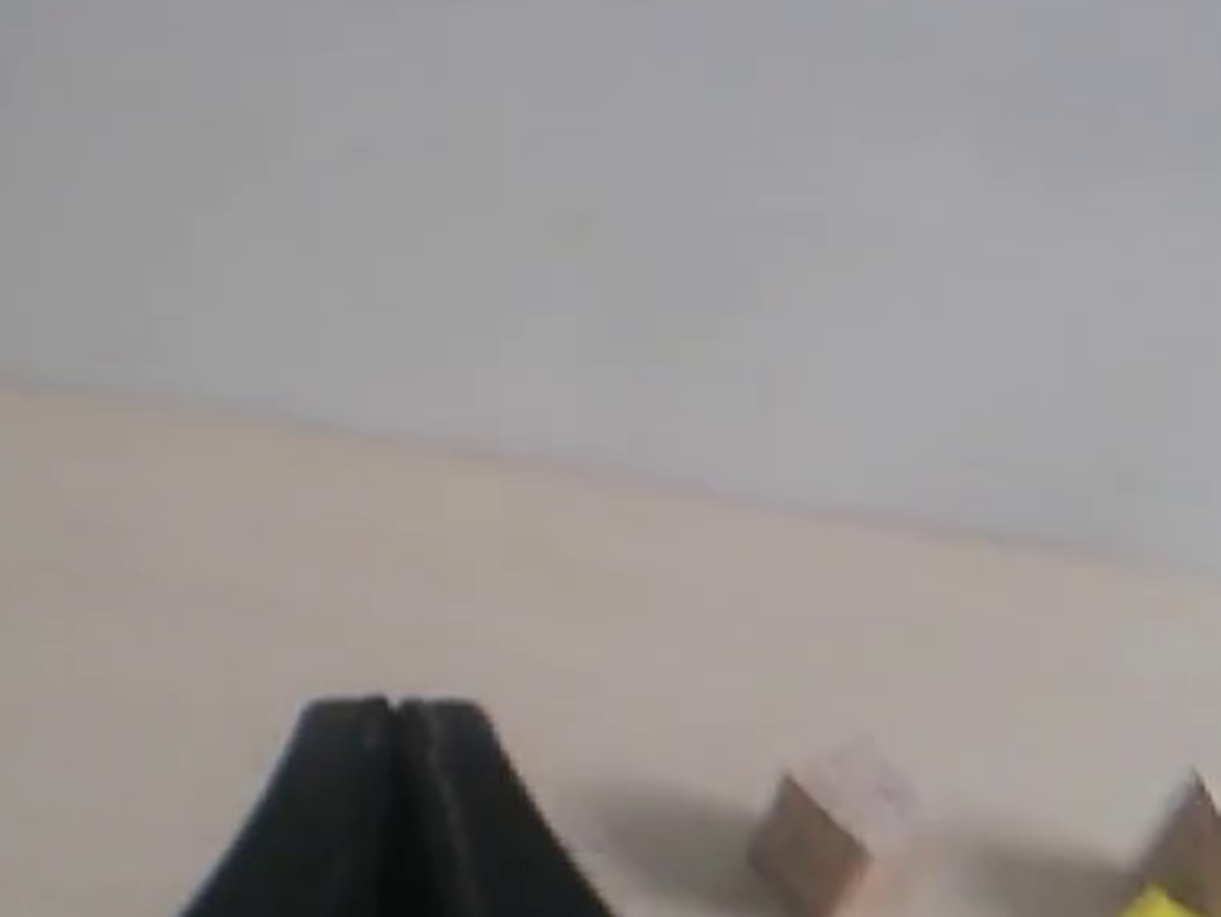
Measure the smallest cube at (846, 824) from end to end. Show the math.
Physical span ≈ 5.5 cm
Edges: (779, 892), (899, 771)
Span in the image = √((899 − 779)² + (892 − 771)²) = 170 px
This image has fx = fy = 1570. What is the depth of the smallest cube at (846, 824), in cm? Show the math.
Depth = focal length × physical span ÷ span in the image = 1570 × 5.5 ÷ 170 = 50.8 cm
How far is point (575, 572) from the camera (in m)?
0.641
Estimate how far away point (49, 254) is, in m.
0.648
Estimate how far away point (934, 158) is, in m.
0.638
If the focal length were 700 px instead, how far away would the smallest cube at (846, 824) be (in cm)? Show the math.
Depth = focal length × physical span ÷ span in the image = 700 × 5.5 ÷ 170 = 22.6 cm
